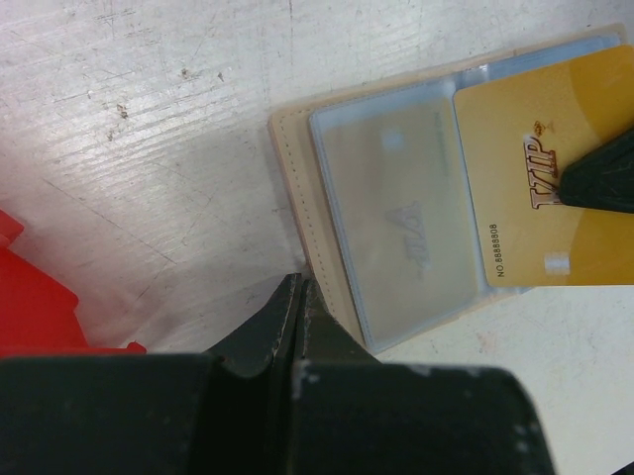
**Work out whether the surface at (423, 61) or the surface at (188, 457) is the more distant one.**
The surface at (423, 61) is further away.

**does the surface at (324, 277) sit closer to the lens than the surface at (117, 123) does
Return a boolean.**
False

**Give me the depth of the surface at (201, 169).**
Approximately 5.3 inches.

